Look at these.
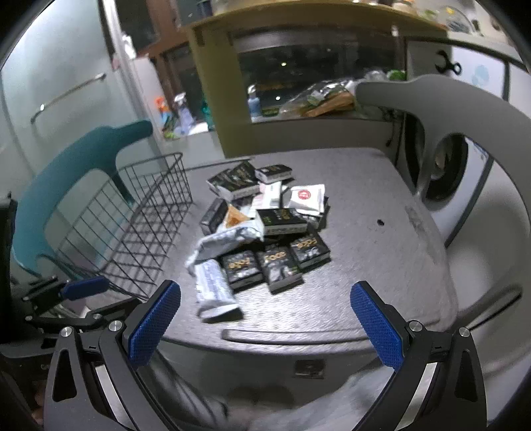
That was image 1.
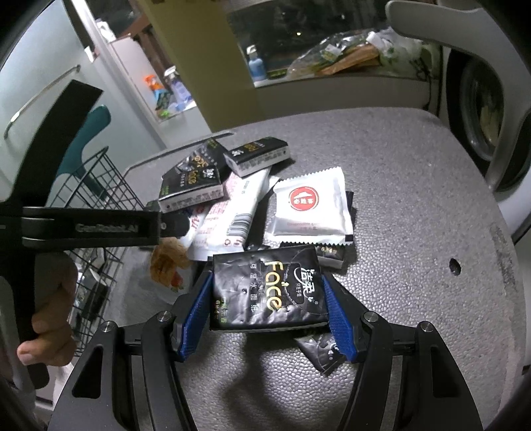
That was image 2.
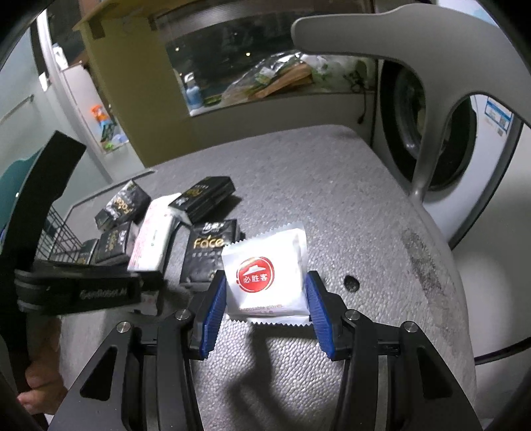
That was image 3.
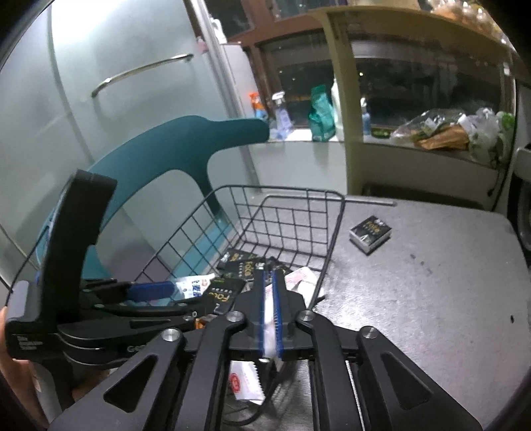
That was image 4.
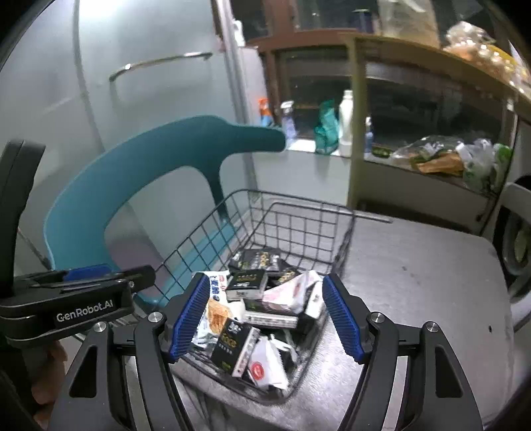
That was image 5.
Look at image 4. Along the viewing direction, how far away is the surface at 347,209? ~35.2 cm
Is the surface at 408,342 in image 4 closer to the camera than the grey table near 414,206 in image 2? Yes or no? no
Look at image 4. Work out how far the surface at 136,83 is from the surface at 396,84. ~98.8 cm
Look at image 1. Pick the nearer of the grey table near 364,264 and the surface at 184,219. the grey table near 364,264
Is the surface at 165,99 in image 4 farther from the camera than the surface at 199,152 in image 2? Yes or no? yes
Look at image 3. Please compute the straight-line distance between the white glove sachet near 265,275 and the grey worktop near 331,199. ~11.4 cm
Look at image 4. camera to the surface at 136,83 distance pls ~44.5 cm
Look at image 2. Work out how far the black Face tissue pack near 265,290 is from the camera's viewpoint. ~9.9 cm
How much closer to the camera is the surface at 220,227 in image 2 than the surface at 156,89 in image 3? 30.8 cm
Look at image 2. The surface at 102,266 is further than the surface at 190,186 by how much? ~4.8 cm
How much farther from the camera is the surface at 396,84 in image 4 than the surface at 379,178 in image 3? 38.2 cm
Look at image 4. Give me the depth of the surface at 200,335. ~7.0 cm
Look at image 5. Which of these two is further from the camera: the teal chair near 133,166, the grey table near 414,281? the teal chair
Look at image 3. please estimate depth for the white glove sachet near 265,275 ~10.7 cm
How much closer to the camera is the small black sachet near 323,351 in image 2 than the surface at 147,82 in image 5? 35.5 cm
